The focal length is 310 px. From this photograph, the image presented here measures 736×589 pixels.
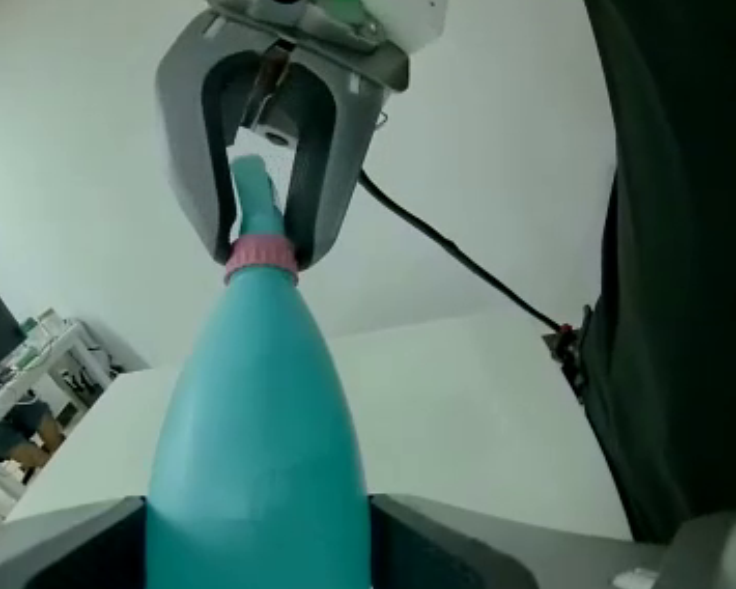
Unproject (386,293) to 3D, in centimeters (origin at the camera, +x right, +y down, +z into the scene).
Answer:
(7.0, -0.5, 121.8)

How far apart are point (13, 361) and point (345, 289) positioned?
1.624 m

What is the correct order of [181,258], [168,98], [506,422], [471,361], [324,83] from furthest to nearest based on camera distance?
1. [181,258]
2. [471,361]
3. [506,422]
4. [324,83]
5. [168,98]

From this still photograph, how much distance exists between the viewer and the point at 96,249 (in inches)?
42.27

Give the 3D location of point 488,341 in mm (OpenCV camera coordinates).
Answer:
(158, 57, 420)

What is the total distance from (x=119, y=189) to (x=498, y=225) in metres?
1.419

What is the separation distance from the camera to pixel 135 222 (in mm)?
1041

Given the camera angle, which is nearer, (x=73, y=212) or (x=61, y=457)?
(x=61, y=457)

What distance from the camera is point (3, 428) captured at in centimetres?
77.3

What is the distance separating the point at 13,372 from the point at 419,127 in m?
1.975

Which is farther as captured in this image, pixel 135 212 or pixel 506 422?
pixel 135 212

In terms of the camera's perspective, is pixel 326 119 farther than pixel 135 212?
No

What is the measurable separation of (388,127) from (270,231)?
98.1 cm

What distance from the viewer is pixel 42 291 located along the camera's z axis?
44.79 inches

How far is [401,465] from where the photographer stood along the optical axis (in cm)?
28.1

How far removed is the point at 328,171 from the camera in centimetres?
13.4

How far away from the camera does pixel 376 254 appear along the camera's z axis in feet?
3.763

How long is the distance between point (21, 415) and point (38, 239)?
0.990 meters

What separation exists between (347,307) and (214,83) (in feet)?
3.735

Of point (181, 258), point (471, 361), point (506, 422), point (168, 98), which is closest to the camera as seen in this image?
point (168, 98)

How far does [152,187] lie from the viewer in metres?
0.986

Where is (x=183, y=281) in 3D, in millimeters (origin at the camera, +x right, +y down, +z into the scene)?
(-770, -79, 1179)

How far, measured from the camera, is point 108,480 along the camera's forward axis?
0.282 m
